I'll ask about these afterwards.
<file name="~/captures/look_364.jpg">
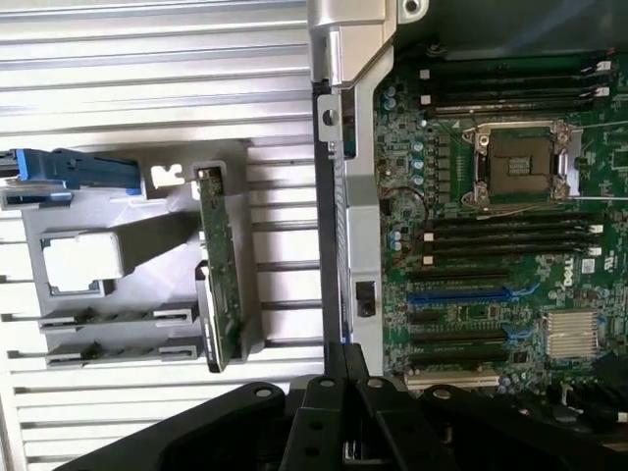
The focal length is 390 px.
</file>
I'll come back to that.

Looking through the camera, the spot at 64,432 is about 16.0 inches away.
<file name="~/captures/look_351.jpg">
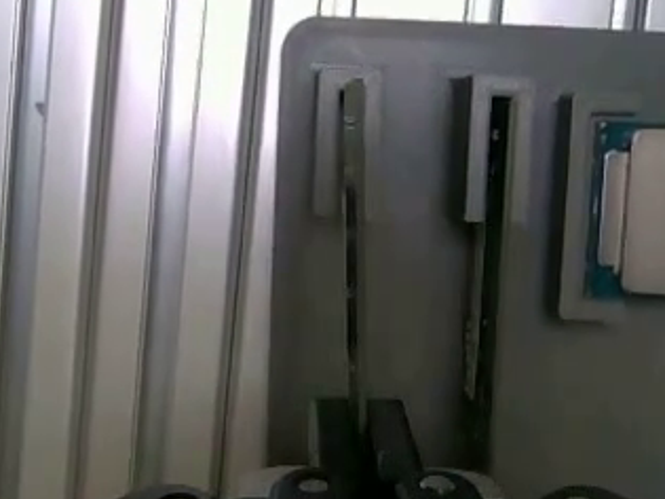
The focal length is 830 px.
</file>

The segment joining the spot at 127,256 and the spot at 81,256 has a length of 0.5 inches.
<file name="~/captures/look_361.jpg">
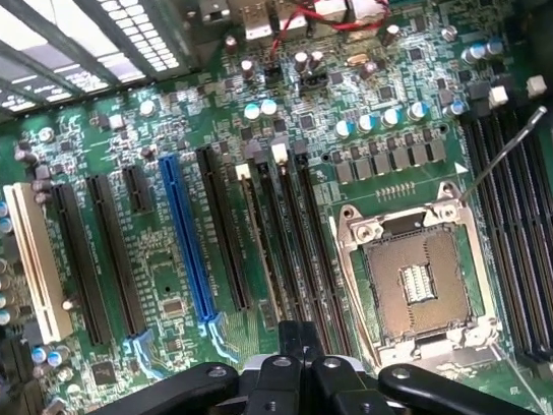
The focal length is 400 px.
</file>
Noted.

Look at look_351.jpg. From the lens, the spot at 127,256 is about 8.8 inches away.
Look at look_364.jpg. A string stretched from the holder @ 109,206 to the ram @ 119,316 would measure 4.2 inches.
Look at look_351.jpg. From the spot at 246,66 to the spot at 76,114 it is 1.9 inches.
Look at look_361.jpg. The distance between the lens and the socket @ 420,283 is 8.7 inches.
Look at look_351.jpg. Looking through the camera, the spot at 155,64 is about 8.6 inches away.
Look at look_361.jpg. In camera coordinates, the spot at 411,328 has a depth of 8.7 inches.
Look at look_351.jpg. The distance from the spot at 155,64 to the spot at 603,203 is 4.8 inches.
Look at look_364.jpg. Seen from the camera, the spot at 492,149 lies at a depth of 13.4 inches.
